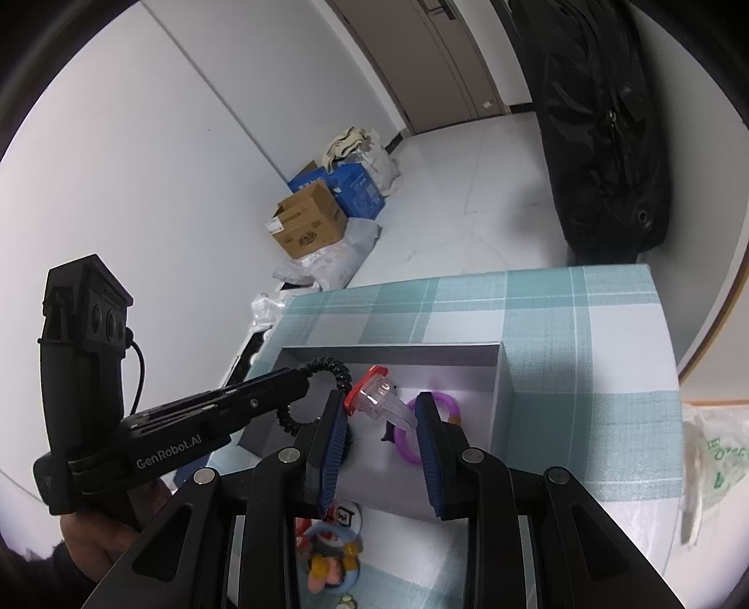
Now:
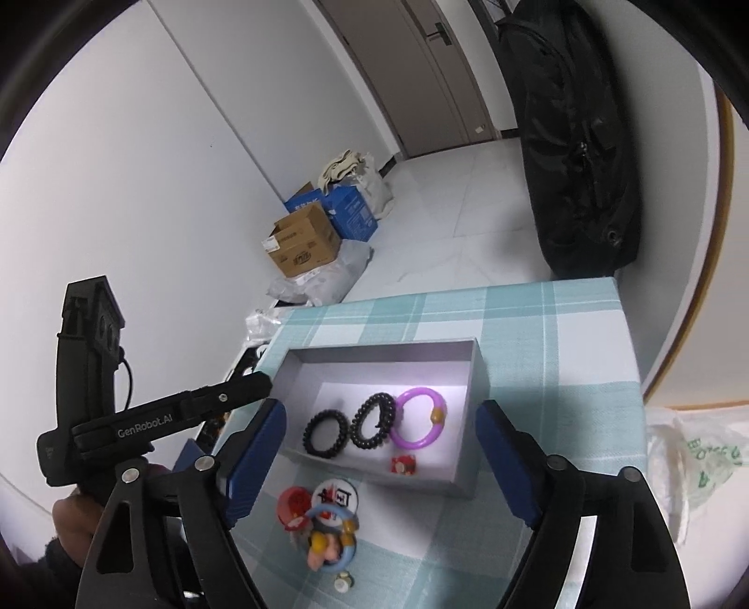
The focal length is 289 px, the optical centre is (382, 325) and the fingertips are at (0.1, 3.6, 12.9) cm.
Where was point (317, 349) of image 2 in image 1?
[315, 348]
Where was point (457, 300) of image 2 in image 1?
[473, 286]
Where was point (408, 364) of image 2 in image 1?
[425, 368]
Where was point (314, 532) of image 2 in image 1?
[314, 554]
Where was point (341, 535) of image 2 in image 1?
[343, 557]
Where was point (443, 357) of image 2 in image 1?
[466, 362]
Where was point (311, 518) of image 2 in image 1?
[310, 538]
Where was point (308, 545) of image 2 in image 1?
[308, 567]
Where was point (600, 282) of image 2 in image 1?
[634, 270]
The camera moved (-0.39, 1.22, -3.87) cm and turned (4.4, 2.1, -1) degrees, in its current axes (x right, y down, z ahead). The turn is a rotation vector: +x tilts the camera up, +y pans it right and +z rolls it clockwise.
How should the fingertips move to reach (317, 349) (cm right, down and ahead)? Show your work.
In image 1: (315, 348)
Lens distortion: small
Without the rotation = (315, 348) rotated by (-4.4, -2.1, 1) degrees = (302, 370)
Parallax in y = 370 - 349 = 21 px
Pixels from centre = 370 - 325 = 45 px
Depth = (focal length × move down - pixels from centre × move ahead) / parallax = (289 × 1.22 - 45 × (-3.87)) / 21 = (352.58 - (-174.15)) / 21 = 526.73 / 21 = 25.1 cm
Right of the camera ≈ -5.8 cm
Down from the camera ≈ 2.2 cm
From the fingertips = (right, down, depth) - fingertips = (-5.8, 2.2, 25.1) - (0.1, 3.6, 12.9) = (-5.9, -1.4, 12.2) cm
Would the fingertips close on that exact spot? no
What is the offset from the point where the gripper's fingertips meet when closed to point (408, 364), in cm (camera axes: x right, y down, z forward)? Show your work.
In image 1: (425, 368)
Lens distortion: small
Without the rotation = (425, 368) rotated by (-4.4, -2.1, 1) degrees = (414, 391)
Parallax in y = 391 - 364 = 27 px
Pixels from centre = 391 - 325 = 66 px
Depth = (focal length × move down - pixels from centre × move ahead) / parallax = (289 × 1.22 - 66 × (-3.87)) / 27 = (352.58 - (-255.42)) / 27 = 608 / 27 = 22.5 cm
Right of the camera = (x - centre x) × depth / focal length = (408 - 382) × 22.5 / 289 = 2.0 cm
Down from the camera = (y - centre y) × depth / focal length = (364 - 325) × 22.5 / 289 = 3.0 cm
From the fingertips = (right, down, depth) - fingertips = (2.0, 3.0, 22.5) - (0.1, 3.6, 12.9) = (1.9, -0.6, 9.6) cm
Would the fingertips close on that exact spot? no
